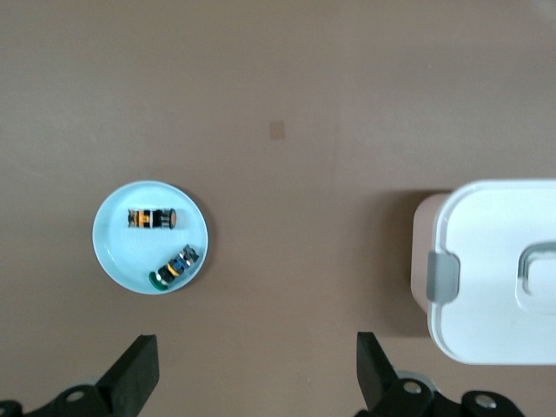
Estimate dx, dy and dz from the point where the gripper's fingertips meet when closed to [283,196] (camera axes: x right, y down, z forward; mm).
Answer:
(15, -88, 392)

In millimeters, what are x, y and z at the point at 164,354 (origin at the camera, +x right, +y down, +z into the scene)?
(-203, 248, 585)

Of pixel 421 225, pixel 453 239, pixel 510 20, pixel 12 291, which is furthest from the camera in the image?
pixel 12 291

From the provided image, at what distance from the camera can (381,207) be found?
22.08 inches

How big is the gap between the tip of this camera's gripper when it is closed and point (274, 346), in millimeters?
456

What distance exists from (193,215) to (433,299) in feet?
1.233

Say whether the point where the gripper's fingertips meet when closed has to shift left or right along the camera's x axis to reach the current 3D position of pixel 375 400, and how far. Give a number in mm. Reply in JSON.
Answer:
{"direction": "right", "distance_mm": 43}

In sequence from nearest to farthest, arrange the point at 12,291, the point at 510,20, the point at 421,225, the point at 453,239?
the point at 453,239
the point at 421,225
the point at 510,20
the point at 12,291

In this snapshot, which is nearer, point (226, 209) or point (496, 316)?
point (496, 316)

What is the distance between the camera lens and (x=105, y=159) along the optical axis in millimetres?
545

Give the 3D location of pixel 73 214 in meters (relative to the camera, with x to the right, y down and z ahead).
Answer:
(-0.344, 0.003, 0.554)

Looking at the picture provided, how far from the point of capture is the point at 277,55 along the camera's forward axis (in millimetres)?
529

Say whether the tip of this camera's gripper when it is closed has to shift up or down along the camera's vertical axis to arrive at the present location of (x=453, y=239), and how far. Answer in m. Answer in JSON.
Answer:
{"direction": "up", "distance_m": 0.029}

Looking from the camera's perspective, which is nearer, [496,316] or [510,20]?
[496,316]

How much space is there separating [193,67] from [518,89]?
525 mm

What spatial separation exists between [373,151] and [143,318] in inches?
18.93

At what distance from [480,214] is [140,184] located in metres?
0.489

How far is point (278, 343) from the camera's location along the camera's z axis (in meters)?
0.586

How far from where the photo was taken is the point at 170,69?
0.529 metres

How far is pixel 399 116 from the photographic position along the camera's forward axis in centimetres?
54.4

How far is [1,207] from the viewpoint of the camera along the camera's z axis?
1.806 ft

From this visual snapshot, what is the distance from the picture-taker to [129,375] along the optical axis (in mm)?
122

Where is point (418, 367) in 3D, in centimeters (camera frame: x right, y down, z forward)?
(24.6, 27.6, 59.6)

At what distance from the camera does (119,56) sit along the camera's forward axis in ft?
1.725

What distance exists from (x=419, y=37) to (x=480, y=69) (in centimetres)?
11.3

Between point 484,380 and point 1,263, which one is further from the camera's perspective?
point 484,380

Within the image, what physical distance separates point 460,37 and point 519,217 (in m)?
0.308
